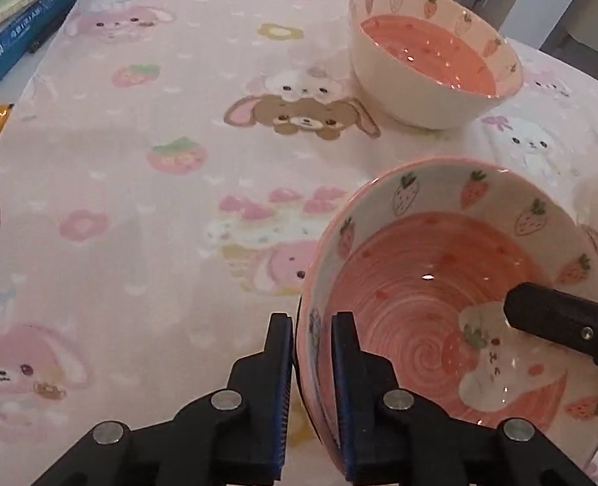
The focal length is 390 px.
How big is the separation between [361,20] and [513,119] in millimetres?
151

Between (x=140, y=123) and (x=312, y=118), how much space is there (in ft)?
0.34

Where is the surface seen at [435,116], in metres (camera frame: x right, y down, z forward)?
(0.081, -0.074, 0.213)

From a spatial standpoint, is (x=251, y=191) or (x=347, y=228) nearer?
(x=347, y=228)

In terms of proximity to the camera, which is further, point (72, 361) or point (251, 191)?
point (251, 191)

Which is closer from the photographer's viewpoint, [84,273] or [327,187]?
[84,273]

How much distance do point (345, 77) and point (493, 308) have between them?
0.608 feet

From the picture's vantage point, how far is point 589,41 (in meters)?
1.15

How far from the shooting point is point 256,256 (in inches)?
7.33

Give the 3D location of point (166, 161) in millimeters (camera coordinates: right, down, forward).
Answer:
(-72, -43, 200)

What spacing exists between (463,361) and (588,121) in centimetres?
33.0

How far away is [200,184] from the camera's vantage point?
0.651 ft

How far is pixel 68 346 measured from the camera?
0.15 meters

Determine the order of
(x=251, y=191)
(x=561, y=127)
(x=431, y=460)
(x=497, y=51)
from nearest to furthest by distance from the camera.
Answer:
(x=431, y=460) < (x=251, y=191) < (x=497, y=51) < (x=561, y=127)

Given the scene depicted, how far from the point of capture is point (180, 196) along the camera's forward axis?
19.3 cm

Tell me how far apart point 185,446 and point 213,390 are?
9.4 centimetres

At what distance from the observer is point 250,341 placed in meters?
0.17

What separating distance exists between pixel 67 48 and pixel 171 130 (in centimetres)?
13.1

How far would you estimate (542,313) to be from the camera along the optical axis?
0.12 metres

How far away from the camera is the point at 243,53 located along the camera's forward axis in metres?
0.25

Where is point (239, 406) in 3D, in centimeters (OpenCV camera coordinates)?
(-1.3, 3.5, 7.8)

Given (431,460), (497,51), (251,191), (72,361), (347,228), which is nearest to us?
(431,460)

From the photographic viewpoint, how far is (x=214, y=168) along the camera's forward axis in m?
0.20
